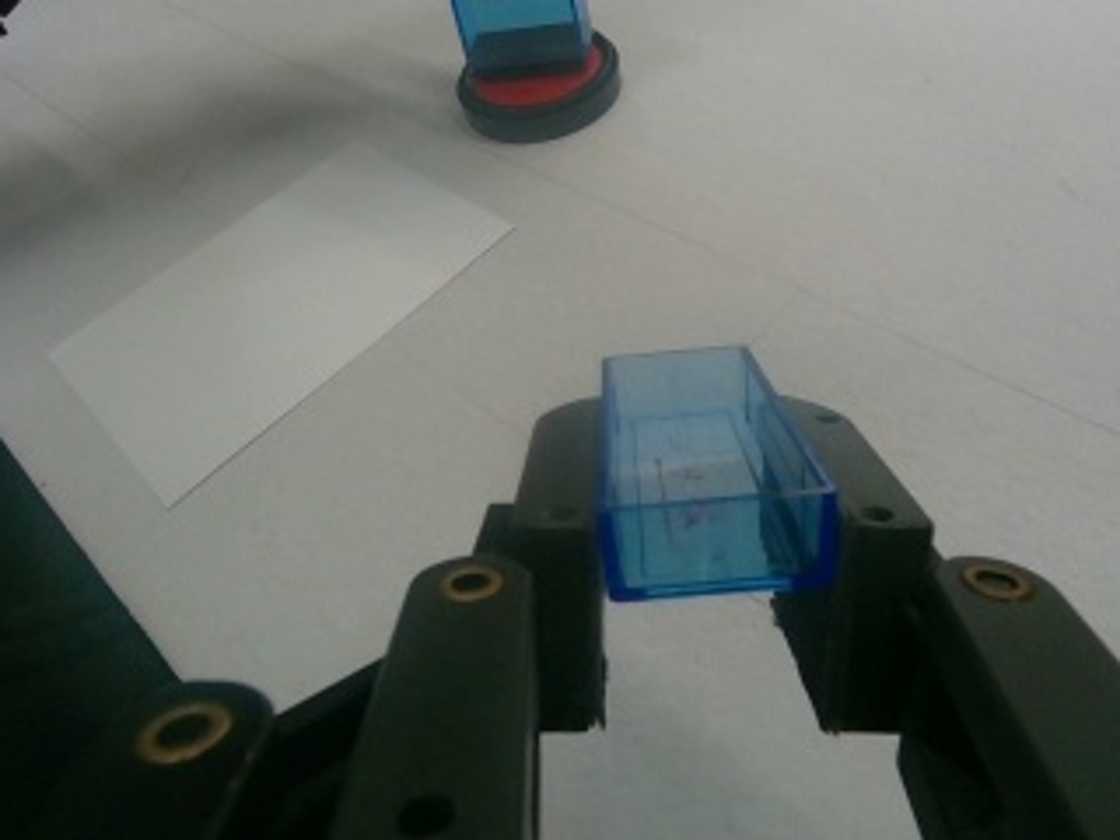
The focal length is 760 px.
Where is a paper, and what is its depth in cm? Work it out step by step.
Position in the image: (215, 348)
Edges: (109, 430), (424, 179)
Size in pixels = sqrt((424 - 109)**2 + (430 - 179)**2) = 403 px
Physical size ~ 14.5 cm
Distance from the camera = focal length * physical size / size in pixels = 760 * 14.5 / 403 = 27.3 cm
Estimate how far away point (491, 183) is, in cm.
29.6
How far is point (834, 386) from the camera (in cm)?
21.7
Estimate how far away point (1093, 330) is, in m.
0.213
